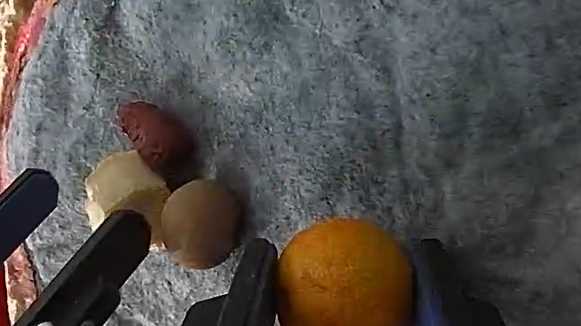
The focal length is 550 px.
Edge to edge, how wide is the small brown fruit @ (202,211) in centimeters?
2.3
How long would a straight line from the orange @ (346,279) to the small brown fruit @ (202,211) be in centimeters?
6.3
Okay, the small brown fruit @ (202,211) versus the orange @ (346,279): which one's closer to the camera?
orange
